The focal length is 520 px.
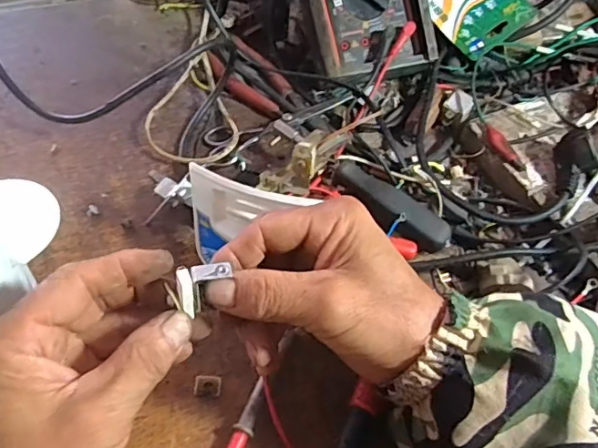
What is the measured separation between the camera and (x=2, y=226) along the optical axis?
33.6 centimetres

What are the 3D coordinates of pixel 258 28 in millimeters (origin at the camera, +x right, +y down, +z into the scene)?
(-41, -200, 535)

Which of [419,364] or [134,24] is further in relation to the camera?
[134,24]

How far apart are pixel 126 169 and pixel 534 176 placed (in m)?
0.335

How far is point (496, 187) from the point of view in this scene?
1.482 feet

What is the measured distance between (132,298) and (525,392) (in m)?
0.193

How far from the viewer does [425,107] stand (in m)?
0.474

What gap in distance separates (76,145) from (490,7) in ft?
1.357

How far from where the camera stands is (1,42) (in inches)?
19.81

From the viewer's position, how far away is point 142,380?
0.232m

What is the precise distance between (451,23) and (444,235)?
0.806 feet

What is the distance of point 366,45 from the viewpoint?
1.561ft

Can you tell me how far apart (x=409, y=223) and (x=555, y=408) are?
0.173 metres

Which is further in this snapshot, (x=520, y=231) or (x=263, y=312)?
(x=520, y=231)

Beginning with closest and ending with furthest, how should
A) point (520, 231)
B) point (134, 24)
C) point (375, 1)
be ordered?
point (520, 231) → point (375, 1) → point (134, 24)

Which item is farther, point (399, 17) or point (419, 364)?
point (399, 17)

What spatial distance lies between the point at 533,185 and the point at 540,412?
0.758 feet

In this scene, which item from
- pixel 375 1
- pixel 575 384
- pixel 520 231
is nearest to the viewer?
pixel 575 384

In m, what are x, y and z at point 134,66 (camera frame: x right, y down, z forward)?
(-0.159, -0.152, 0.507)

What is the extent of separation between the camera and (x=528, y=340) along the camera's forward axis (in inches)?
9.78

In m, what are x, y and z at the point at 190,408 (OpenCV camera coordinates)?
(-0.067, 0.114, 0.324)

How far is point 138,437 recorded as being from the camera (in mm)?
311

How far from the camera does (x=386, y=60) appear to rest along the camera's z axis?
0.465m
